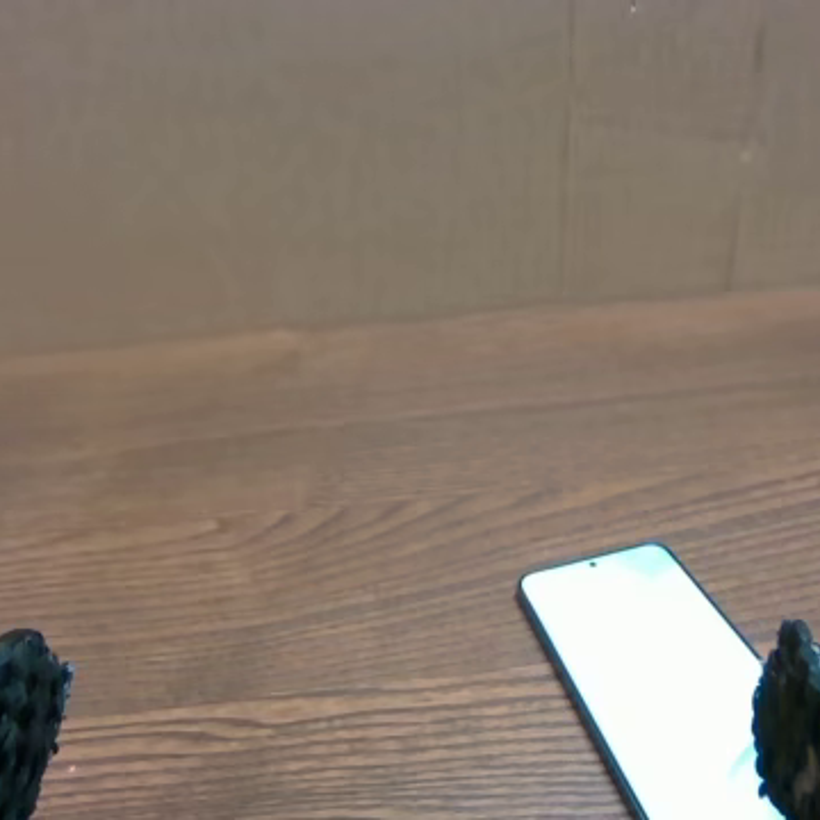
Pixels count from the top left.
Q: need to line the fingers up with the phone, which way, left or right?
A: right
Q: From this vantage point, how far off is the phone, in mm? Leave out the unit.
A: 292
